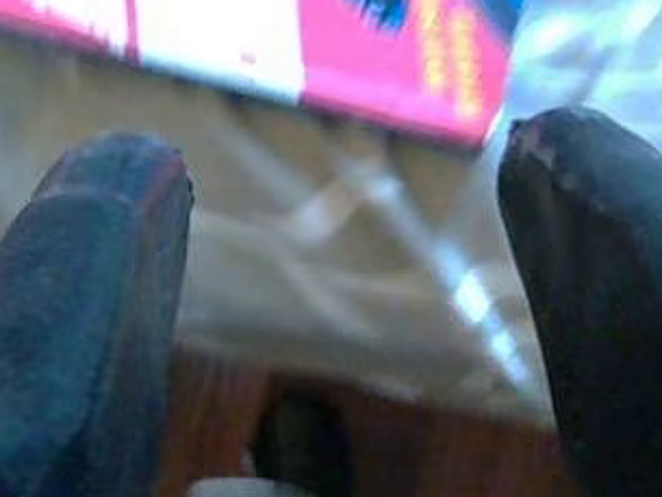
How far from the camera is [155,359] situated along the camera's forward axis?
0.263ft

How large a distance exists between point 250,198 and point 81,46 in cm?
6.1

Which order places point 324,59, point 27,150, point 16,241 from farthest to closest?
point 27,150 → point 324,59 → point 16,241

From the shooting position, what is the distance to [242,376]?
2.267 feet

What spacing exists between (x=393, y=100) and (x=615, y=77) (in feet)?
0.220

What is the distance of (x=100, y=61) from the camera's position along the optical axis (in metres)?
0.237

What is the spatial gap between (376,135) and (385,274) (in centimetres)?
4.1

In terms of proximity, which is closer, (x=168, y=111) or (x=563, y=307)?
(x=563, y=307)

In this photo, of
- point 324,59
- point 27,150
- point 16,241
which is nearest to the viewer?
point 16,241

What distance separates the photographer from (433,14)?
0.220 metres

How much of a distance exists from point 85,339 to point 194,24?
0.171m

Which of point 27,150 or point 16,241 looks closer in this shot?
point 16,241

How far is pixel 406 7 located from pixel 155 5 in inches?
2.51

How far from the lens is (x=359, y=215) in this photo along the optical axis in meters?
0.247

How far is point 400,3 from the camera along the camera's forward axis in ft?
0.721

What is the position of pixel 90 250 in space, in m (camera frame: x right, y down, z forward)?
(-0.019, 0.000, 0.068)

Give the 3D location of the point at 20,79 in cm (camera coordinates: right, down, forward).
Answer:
(-8.8, -4.8, 24.5)

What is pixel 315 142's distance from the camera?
0.240 metres

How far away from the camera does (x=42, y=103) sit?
0.246m

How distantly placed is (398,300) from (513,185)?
6.20 inches

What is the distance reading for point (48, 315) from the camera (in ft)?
0.201

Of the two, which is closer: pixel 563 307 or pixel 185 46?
pixel 563 307

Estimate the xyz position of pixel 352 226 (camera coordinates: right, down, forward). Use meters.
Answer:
(0.006, -0.006, 0.248)
